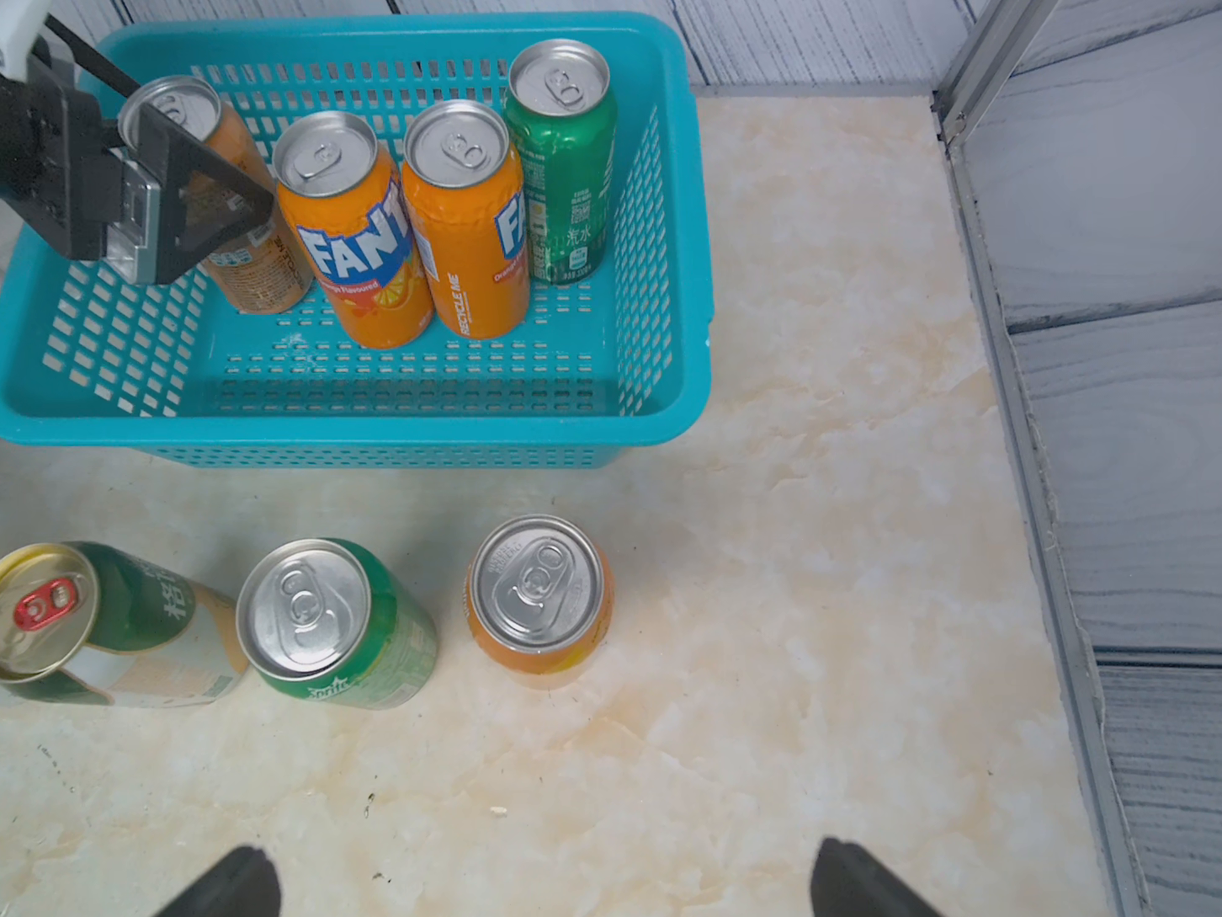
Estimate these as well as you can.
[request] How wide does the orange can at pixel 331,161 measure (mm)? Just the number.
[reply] 56
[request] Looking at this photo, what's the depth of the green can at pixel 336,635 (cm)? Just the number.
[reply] 22.2
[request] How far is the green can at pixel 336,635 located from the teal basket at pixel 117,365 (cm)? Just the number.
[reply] 23.2
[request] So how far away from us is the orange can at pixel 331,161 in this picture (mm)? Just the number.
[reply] 281
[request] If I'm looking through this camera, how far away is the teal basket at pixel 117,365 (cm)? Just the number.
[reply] 32.5
